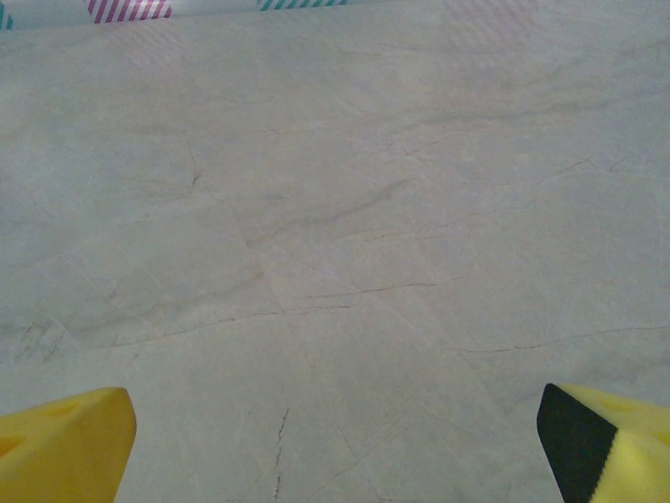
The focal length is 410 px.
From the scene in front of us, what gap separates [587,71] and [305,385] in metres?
0.285

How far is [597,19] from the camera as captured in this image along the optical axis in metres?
0.325

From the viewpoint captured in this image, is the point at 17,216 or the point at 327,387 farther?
the point at 17,216

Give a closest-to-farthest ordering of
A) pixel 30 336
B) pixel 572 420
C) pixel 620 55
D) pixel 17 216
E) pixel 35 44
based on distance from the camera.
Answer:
pixel 572 420 < pixel 30 336 < pixel 17 216 < pixel 620 55 < pixel 35 44

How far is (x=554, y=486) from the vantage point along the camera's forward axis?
0.134 m

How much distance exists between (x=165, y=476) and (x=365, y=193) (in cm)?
15.9

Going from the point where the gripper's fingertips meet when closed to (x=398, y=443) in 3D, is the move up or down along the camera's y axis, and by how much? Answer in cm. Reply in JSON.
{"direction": "down", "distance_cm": 3.3}

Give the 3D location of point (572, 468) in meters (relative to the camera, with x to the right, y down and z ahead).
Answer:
(0.049, 0.044, 0.083)

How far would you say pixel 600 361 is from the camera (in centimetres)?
15.9

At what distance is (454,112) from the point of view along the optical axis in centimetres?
26.5

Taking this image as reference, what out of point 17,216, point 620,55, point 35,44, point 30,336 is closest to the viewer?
point 30,336

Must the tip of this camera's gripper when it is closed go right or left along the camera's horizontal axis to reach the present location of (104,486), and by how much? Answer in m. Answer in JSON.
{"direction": "left", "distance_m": 0.048}

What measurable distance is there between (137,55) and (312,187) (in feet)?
0.789

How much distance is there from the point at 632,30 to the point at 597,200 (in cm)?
19.6

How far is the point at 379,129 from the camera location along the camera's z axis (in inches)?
10.24

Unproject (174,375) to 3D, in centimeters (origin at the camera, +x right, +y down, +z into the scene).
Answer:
(-6.5, 5.1, 17.0)

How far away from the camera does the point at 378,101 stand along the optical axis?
0.919 ft

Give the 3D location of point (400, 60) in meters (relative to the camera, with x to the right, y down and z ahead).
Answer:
(0.054, -0.147, 0.312)

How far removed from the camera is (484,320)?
0.570 feet

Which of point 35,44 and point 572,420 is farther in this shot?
point 35,44

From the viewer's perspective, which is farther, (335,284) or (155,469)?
(335,284)

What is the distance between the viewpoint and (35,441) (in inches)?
2.65

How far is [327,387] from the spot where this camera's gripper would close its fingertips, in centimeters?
7.1

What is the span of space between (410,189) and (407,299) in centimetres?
7.1

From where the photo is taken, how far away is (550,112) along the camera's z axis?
257 millimetres

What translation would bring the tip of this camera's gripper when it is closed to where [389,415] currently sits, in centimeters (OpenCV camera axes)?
(2.1, 2.5, 6.0)

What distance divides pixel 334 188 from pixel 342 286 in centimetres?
6.6
